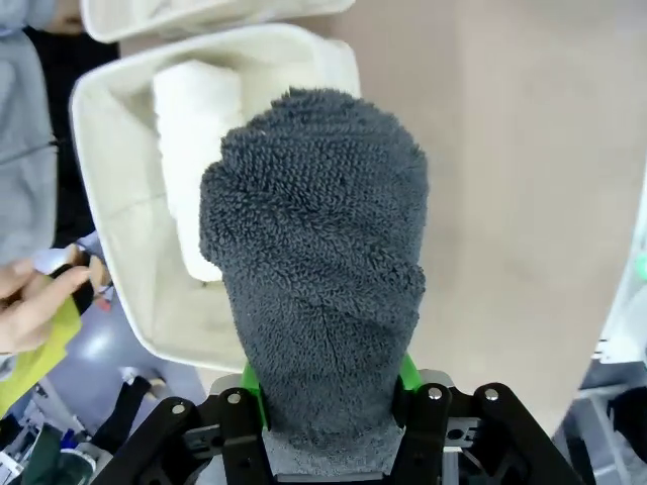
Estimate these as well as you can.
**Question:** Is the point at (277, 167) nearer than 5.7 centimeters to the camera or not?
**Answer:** no

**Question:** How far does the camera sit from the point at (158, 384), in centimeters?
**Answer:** 191.2 centimeters

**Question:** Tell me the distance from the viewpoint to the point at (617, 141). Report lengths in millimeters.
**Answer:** 279 millimeters

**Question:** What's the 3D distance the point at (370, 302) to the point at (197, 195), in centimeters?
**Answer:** 26.3 centimeters

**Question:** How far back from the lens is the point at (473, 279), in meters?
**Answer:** 0.382 meters

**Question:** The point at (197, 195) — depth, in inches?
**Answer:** 12.6 inches

